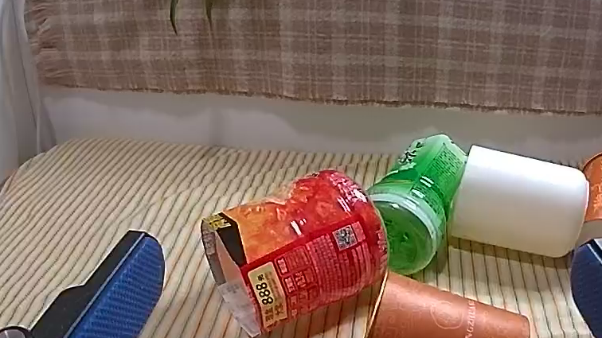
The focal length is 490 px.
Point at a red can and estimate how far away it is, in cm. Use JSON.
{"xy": [301, 248], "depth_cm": 26.4}
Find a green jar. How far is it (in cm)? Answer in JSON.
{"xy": [417, 200], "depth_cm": 32.3}
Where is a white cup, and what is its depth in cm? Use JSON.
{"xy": [521, 200], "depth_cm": 33.7}
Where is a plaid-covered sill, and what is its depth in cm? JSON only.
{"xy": [417, 26], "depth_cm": 44.3}
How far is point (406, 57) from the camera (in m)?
0.455
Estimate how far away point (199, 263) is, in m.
0.336
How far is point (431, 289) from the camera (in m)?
0.243
